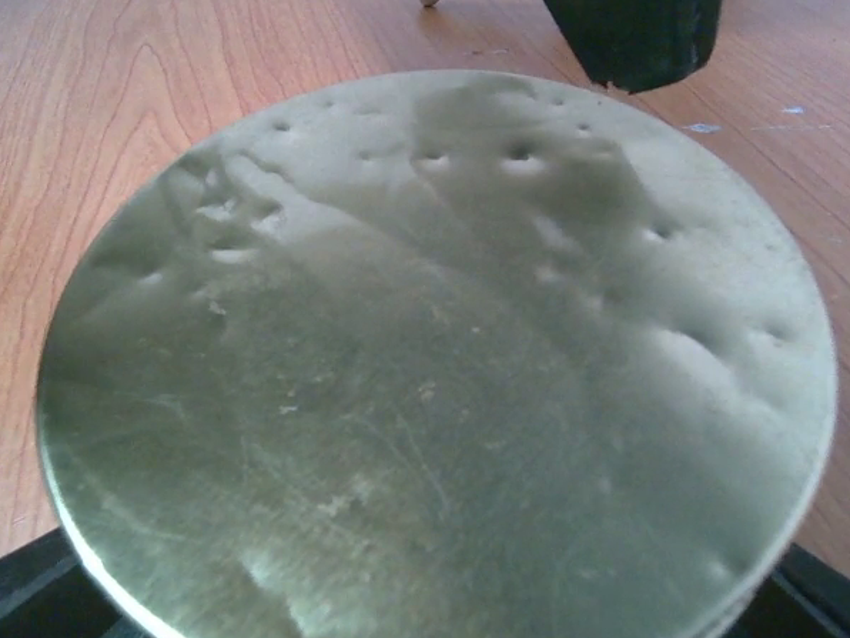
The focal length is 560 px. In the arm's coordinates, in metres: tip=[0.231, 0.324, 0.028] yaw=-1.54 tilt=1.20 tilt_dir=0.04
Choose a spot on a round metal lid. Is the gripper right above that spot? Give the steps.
Round metal lid: at (448, 358)
Going straight down, the gripper lands at: (437, 505)
Offset right in the image: about 0.002 m
Offset up in the image: about -0.006 m (measured parallel to the ground, though from here the point appears above the landing spot)
Image right, in the arm's axes = (cos(yaw), sin(yaw)) = (cos(-1.54), sin(-1.54)) = (0.031, -1.000)
Image up, in the arm's axes = (-sin(yaw), cos(yaw)) = (1.000, 0.031)
Move = offset right * image right + offset up * image up = 0.002 * (0.031, -1.000) + (-0.006) * (1.000, 0.031) = (-0.006, -0.002) m
Goal = tip + move = (0.231, 0.324) + (-0.006, -0.002) = (0.225, 0.322) m
Distance to move = sqrt((-0.006)^2 + (-0.002)^2) = 0.006 m
Lined up (within 0.02 m)? 0.006 < 0.02, so yes
